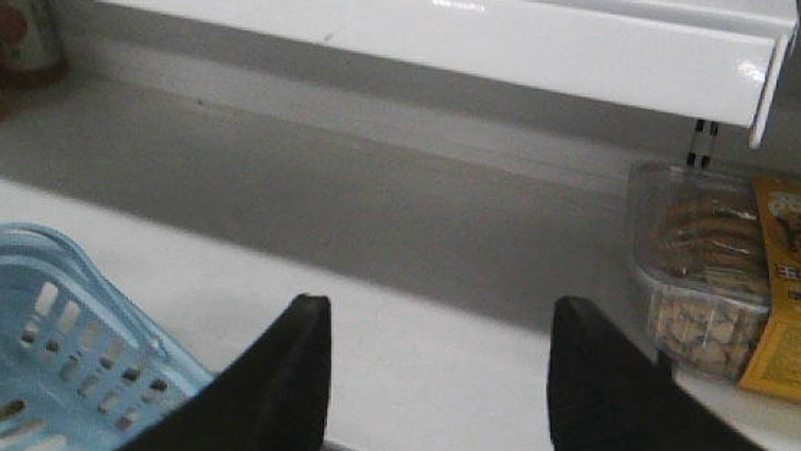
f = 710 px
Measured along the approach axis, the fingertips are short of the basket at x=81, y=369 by 28 cm.
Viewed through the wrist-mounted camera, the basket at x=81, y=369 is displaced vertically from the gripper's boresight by 21 cm down.
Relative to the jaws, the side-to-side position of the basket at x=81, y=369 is 23 cm left.
